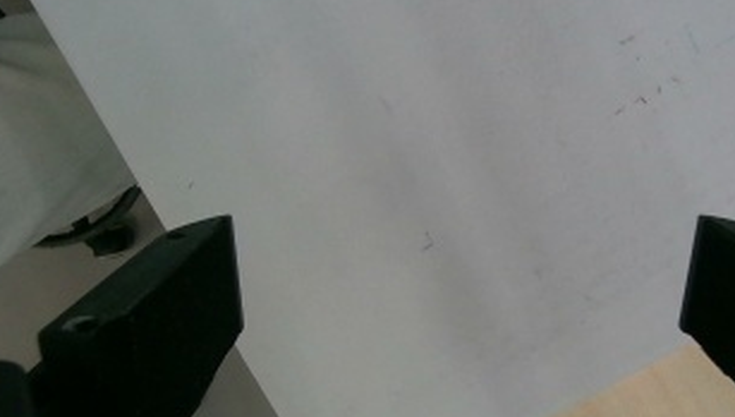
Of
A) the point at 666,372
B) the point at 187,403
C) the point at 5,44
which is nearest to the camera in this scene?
the point at 187,403

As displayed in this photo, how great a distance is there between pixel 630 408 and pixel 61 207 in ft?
1.351

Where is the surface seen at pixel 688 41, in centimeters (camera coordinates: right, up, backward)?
(14.6, 7.6, -22.3)

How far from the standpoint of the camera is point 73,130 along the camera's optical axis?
37.6 cm

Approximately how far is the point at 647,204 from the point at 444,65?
0.115 metres

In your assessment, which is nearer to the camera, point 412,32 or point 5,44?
point 412,32

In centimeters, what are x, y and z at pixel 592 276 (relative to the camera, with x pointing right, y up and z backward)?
(10.6, -3.2, -23.7)

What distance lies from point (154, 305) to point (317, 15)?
184 millimetres

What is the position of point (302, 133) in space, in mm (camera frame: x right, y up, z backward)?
(-28, 34, -235)

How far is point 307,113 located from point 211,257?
152 mm

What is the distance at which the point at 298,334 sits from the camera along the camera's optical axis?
0.246 metres

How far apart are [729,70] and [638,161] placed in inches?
2.30

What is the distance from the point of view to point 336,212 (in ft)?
0.783

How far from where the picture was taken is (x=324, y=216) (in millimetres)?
239

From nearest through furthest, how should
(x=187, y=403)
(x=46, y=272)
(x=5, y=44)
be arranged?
(x=187, y=403) < (x=5, y=44) < (x=46, y=272)

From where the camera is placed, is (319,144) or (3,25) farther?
(3,25)

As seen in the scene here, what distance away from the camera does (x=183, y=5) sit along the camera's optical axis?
0.232 metres

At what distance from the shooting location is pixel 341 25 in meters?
0.229

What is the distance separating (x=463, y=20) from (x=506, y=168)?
0.069m

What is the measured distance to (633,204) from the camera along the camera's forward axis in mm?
232

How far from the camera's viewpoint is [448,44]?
0.228m

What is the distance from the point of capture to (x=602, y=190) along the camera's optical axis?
9.15 inches
